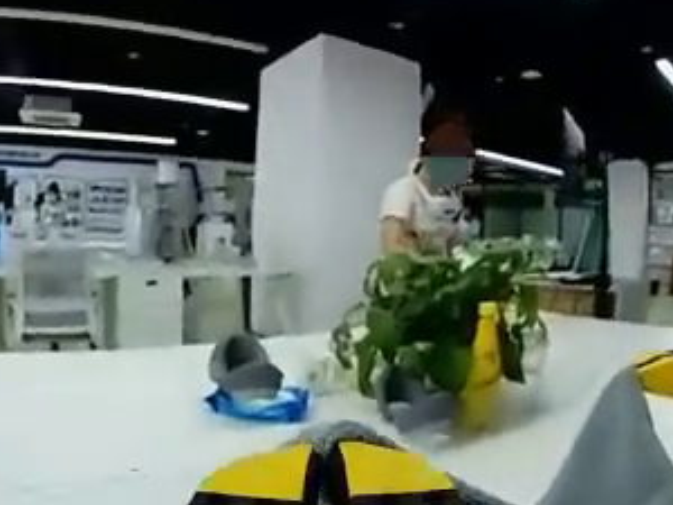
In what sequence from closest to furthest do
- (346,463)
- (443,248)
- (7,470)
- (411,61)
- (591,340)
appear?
(346,463) < (7,470) < (591,340) < (443,248) < (411,61)

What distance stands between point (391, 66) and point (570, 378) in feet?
11.188

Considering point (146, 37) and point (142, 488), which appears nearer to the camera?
point (142, 488)

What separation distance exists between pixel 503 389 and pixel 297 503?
931 millimetres

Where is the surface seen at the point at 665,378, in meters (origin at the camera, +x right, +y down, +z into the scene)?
(0.208, 0.083, 0.242)

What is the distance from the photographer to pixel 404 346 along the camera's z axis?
78.0 cm

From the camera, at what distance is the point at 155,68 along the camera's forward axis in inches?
178.45

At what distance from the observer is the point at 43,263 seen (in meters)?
2.503

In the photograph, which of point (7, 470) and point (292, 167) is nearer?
point (7, 470)

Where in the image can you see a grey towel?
[595,472]

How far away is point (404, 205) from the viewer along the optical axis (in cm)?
175.9

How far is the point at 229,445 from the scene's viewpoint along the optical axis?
652mm

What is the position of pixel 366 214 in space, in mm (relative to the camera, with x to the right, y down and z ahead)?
(235, -297, 3698)

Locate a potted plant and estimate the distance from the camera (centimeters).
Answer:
(438,322), 76.2 centimeters

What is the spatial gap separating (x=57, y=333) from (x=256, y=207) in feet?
7.467

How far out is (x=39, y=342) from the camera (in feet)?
7.527

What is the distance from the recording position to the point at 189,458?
1.937ft

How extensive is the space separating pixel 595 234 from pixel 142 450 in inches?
76.46

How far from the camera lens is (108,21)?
327.6cm
